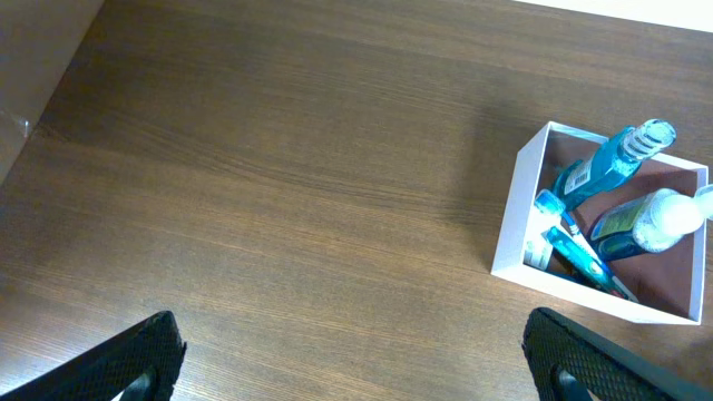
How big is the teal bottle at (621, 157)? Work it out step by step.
Real size ≈ 14.9 cm
Edge pixels: (561, 199), (668, 125)
Size in the image = √((668 - 561)² + (199 - 125)²) = 130 px
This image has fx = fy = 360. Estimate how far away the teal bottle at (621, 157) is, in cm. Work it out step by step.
Depth = focal length · real size / size in the image = 360 · 14.9 / 130 = 41.3 cm
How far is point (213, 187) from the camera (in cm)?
52.1
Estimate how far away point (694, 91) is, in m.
0.568
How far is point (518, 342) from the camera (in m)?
0.455
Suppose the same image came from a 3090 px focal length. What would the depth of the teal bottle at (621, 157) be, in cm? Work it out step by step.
Depth = focal length · real size / size in the image = 3090 · 14.9 / 130 = 354.2 cm
